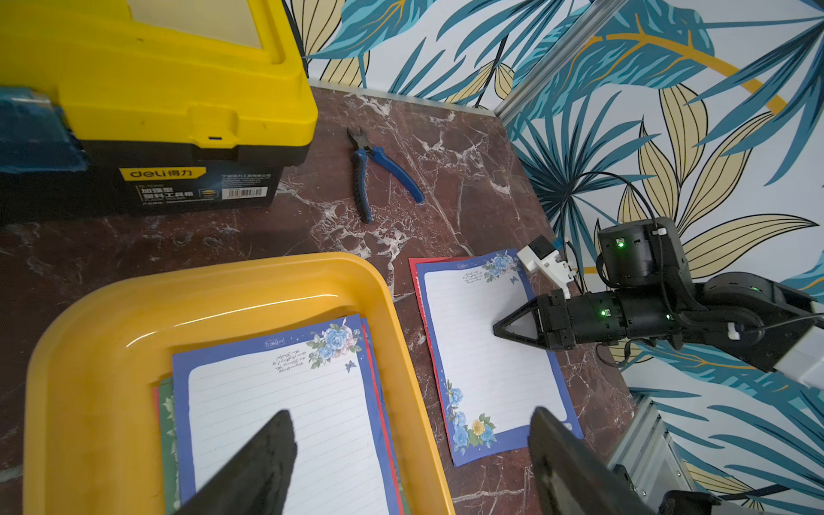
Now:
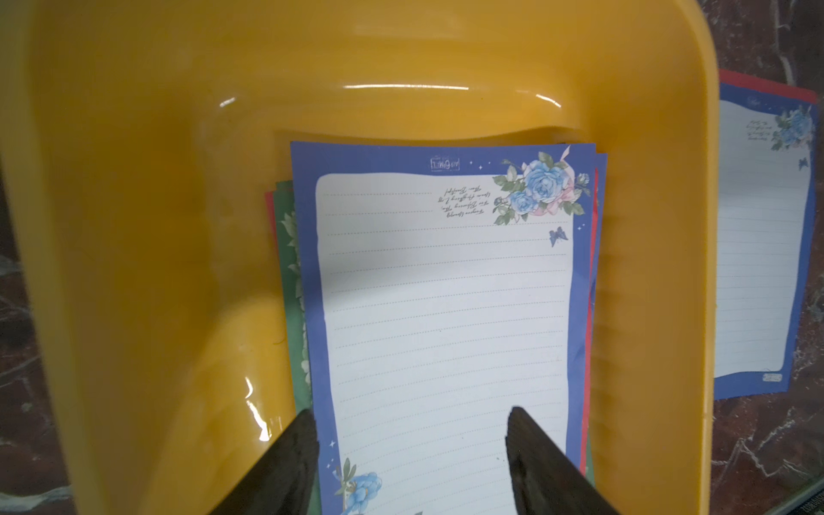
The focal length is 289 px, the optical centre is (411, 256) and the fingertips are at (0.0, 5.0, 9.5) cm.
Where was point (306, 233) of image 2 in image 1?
[181, 406]
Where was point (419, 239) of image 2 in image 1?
[261, 391]
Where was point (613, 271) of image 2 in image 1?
[385, 377]
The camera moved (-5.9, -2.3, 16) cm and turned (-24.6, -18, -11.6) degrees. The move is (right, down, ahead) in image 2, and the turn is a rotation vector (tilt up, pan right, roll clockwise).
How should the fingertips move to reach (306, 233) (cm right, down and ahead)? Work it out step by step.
Match in image 1: (181, 406)
Lens distortion: small
With the camera's turn undone = (181, 406) rotated by (24.6, 18, 11.6) degrees = (306, 230)
Shift in y = 230 − 233 = -3 px, too small to triangulate
Depth ≈ 14.3 cm
Right of the camera = (x − centre x) × depth / focal length = (306 − 411) × 14.3 / 289 = -5.2 cm
Down from the camera = (y − centre y) × depth / focal length = (233 − 256) × 14.3 / 289 = -1.1 cm
Offset = (right, down, depth) − fingertips = (-5.2, -1.1, 14.3) − (0.0, 5.0, 9.5) = (-5.2, -6.1, 4.8) cm
Between the fingers? no
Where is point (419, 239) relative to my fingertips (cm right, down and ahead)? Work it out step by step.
Match in image 1: (261, 391)
Lens distortion: small
With the camera's turn undone = (261, 391) rotated by (24.6, 18, 11.6) degrees = (362, 234)
Shift in x = 362 − 419 = -57 px
Pixels from centre = 362 − 411 = -49 px
Depth = (focal length × move right − pixels from centre × move ahead) / shift = (289 × (-5.9) − (-49) × 16) / (-57) = (-1705.1 − (-784)) / (-57) = -921.1 / (-57) = 16.2 cm
Right of the camera = (x − centre x) × depth / focal length = (419 − 411) × 16.2 / 289 = 0.4 cm
Down from the camera = (y − centre y) × depth / focal length = (239 − 256) × 16.2 / 289 = -1.0 cm
Offset = (right, down, depth) − fingertips = (0.4, -1.0, 16.2) − (0.0, 5.0, 9.5) = (0.4, -6.0, 6.7) cm
Between the fingers? no
